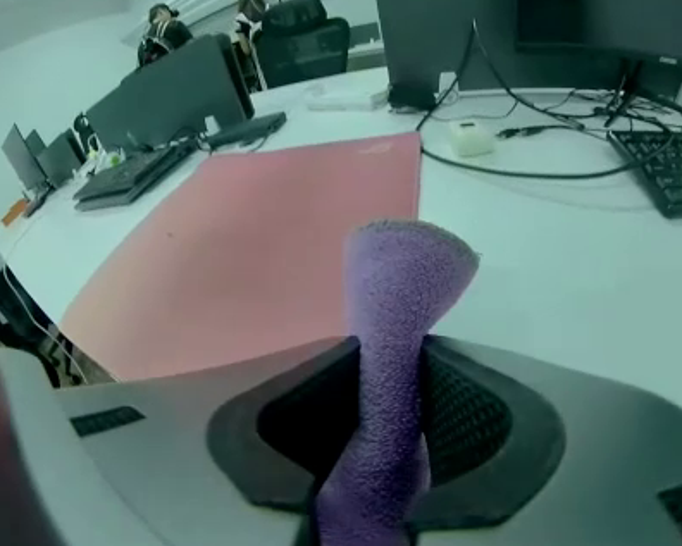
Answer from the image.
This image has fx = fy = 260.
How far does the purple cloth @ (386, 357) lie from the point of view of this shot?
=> That's 101 mm.
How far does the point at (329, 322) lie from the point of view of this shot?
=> That's 192 mm.
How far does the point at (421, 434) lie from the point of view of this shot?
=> That's 101 mm.
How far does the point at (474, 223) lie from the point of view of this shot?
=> That's 204 mm.
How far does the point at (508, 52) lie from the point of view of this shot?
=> That's 296 mm.
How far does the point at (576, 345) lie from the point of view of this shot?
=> That's 121 mm.
